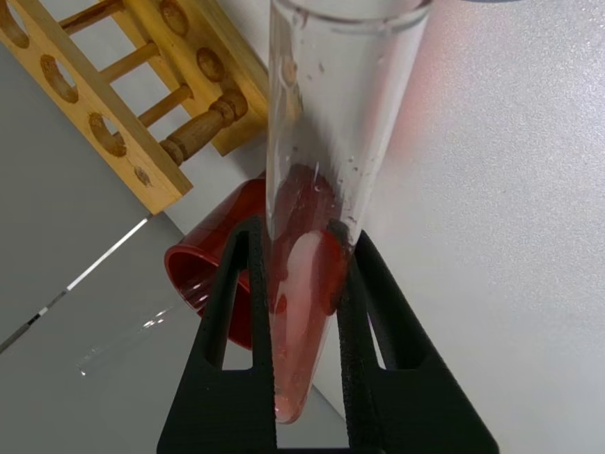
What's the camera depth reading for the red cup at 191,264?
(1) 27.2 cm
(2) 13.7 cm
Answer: 1
